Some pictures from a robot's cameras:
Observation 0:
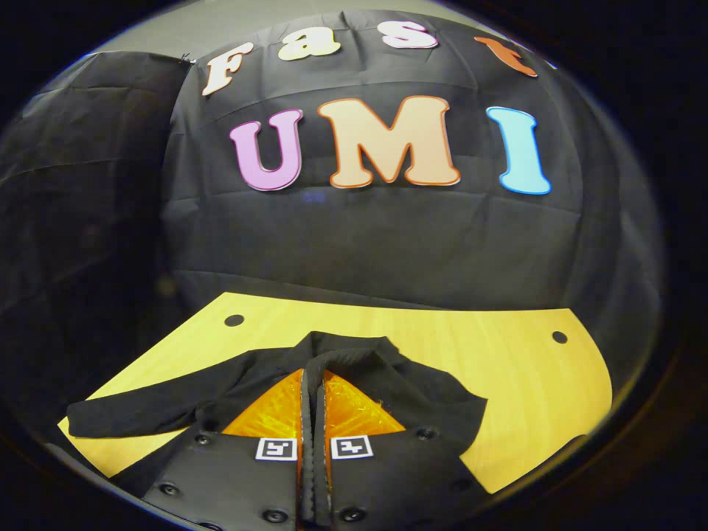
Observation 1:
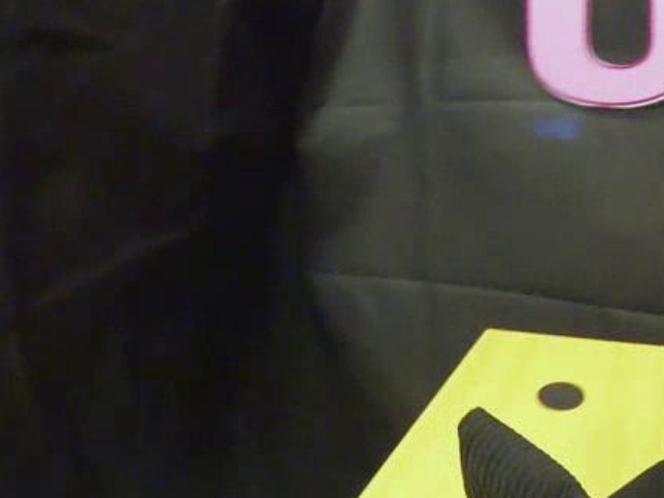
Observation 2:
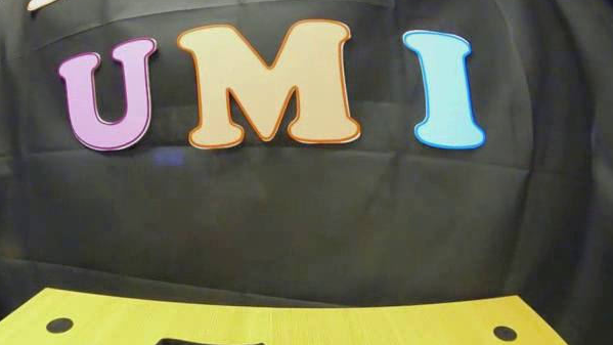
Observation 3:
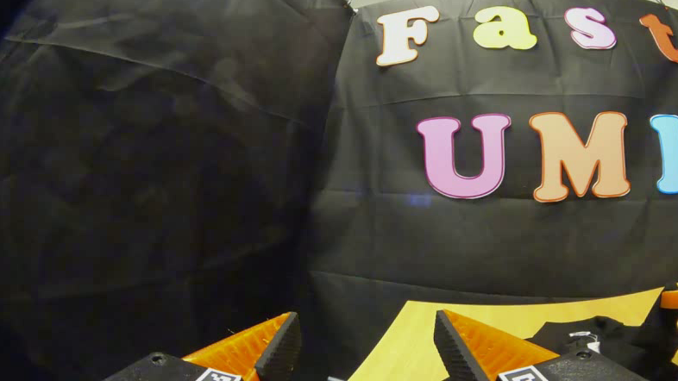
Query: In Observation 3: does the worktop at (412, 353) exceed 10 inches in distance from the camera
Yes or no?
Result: Yes.
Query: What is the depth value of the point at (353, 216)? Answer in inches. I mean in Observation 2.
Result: ~28.4 inches.
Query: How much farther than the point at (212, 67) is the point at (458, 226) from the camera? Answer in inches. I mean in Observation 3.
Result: ~12.6 inches.
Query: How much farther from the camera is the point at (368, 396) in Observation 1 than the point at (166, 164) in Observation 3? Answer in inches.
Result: 23.4 inches.
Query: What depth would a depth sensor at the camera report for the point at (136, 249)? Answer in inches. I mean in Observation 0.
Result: ~27.8 inches.
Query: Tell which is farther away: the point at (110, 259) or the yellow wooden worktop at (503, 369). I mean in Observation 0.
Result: The point at (110, 259).
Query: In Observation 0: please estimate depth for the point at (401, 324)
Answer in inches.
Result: ~22.0 inches.
